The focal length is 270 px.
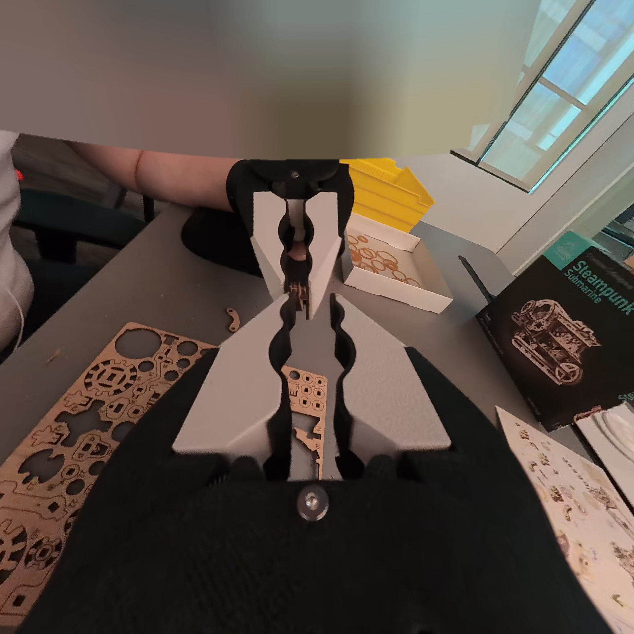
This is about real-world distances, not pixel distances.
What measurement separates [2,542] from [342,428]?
0.181m

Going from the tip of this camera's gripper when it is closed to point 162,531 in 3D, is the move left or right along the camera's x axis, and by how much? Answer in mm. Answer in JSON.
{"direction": "left", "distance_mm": 25}

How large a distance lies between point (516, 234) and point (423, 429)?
154.33 inches

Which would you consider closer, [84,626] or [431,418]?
[84,626]

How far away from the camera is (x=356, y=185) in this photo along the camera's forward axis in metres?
0.458

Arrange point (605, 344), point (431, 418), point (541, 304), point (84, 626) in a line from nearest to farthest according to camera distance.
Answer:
point (84, 626) → point (431, 418) → point (605, 344) → point (541, 304)

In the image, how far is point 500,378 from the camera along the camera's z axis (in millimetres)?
368

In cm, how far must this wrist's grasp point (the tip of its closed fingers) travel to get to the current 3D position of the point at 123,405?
15.3

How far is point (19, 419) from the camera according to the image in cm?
16.0

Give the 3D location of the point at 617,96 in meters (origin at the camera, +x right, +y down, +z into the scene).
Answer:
(2.573, -1.887, 2.273)

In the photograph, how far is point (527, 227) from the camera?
297.7 centimetres

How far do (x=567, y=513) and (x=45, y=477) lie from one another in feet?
1.286

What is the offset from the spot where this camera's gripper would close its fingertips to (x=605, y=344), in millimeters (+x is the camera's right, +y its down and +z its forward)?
(312, 43, 133)

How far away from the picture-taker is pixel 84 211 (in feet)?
1.442

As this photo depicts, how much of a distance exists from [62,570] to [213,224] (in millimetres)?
352

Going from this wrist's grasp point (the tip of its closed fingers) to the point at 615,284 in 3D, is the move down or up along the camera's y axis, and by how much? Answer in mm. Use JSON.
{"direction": "up", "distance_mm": 22}

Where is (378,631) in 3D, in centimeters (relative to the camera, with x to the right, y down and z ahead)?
(0.8, 4.4, 3.7)

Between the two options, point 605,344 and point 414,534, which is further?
point 605,344

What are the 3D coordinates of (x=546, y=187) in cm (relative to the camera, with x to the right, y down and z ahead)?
(238.9, -134.5, 276.7)

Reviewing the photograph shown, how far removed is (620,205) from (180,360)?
3.924 meters

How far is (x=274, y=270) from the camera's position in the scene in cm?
18.2

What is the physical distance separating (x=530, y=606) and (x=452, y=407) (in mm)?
39

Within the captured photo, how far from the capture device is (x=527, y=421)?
1.069 ft

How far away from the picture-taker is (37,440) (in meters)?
0.153

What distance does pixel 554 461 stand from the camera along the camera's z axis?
287 millimetres

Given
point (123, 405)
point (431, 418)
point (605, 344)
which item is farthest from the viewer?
point (605, 344)

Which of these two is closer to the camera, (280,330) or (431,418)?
(431,418)
